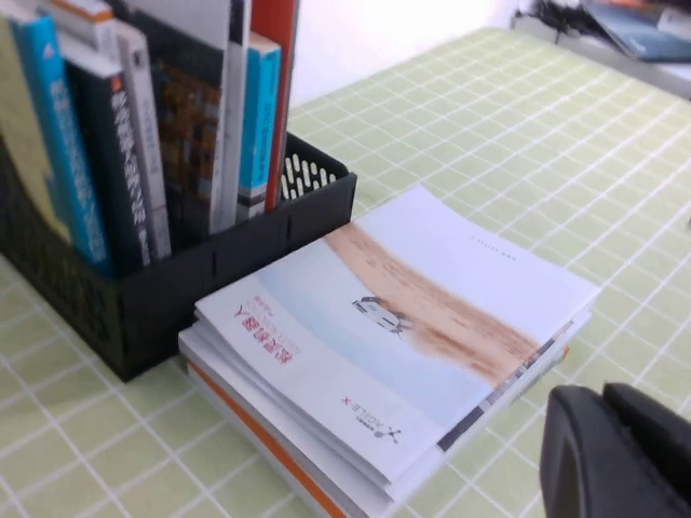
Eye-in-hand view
Q: If you stretched a string from pixel (599, 382) straight to pixel (392, 369), how long would it be? Answer in a sentence.
A: The distance separating pixel (599, 382) and pixel (392, 369) is roughly 0.199 m.
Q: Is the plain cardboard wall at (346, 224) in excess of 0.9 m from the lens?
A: I can't tell, because I don't see any plain cardboard wall.
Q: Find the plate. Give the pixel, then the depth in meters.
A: I can't see the plate here.
Q: Locate the holder with one point.
A: (161, 297)
Q: From the camera, how far is pixel (293, 233)? Answer in a sentence.
A: Measured from the camera, pixel (293, 233) is 0.556 m away.
